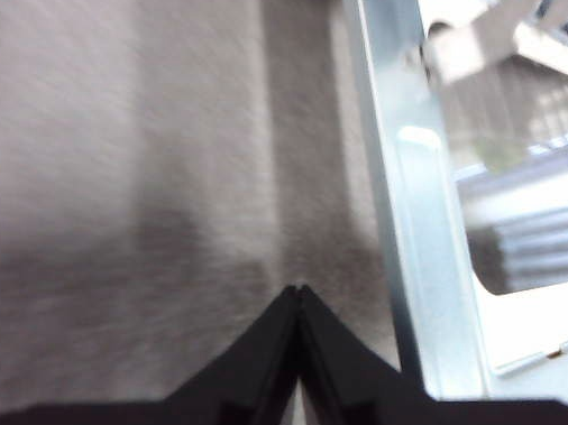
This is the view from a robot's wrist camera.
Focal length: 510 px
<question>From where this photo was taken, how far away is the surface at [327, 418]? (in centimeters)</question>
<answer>The depth is 8.6 centimeters.</answer>
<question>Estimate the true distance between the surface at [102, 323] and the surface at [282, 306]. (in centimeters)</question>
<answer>Roughly 4.7 centimeters in a straight line.</answer>
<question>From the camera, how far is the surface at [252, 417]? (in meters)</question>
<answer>It's 0.073 meters away.</answer>
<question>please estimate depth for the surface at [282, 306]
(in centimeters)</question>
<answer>Around 11.6 centimeters.</answer>
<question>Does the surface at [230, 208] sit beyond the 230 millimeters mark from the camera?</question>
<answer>no</answer>
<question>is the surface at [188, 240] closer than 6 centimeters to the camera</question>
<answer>no</answer>
